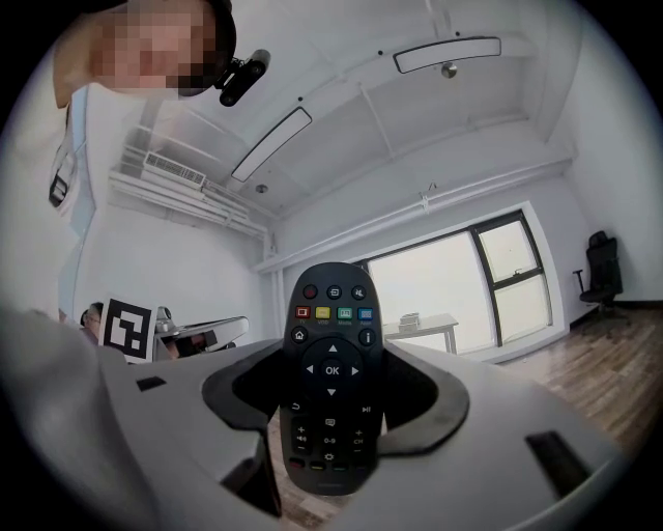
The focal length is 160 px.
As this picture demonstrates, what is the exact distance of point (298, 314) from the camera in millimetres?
97

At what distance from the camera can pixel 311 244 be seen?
2.148 meters

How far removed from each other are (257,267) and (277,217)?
1153 mm

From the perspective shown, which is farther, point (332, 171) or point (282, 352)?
point (332, 171)

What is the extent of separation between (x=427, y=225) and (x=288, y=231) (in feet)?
8.045

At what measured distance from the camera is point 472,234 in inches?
67.60

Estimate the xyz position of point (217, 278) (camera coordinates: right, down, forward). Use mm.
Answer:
(-1985, 251, 2294)

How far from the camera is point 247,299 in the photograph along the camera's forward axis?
2.665 m

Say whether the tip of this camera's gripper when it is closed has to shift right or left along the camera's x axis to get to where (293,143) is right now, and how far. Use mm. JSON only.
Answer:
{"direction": "left", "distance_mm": 572}

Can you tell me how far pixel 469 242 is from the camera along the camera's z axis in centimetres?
179.6

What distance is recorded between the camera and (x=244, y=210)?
253.9 cm

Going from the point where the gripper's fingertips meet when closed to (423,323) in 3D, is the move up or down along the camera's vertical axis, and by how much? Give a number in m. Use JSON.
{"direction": "down", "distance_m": 0.576}

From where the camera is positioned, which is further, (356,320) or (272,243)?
(272,243)

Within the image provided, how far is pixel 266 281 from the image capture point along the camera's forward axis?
301.7cm

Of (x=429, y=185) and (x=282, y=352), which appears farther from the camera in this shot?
(x=429, y=185)

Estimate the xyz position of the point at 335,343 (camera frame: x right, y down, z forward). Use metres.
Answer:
(0.001, 0.048, 0.088)

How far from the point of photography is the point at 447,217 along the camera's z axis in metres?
1.732

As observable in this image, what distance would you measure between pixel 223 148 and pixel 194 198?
85.6cm

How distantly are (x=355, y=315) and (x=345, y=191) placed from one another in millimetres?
2703

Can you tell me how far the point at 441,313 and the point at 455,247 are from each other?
958mm

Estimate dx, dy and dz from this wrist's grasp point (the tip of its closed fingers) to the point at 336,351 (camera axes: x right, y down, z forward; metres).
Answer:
(0.008, -0.001, -0.020)

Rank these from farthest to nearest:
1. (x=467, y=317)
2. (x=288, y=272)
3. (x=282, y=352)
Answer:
(x=288, y=272) > (x=467, y=317) > (x=282, y=352)

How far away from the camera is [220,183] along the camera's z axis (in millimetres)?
2193

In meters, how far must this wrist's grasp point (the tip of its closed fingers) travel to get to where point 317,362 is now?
0.023

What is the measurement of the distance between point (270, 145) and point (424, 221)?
6.831ft

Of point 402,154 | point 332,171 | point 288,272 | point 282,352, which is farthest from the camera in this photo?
point 288,272

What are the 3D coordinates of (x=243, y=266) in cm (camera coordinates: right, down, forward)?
(-173.6, 4.4, 278.1)
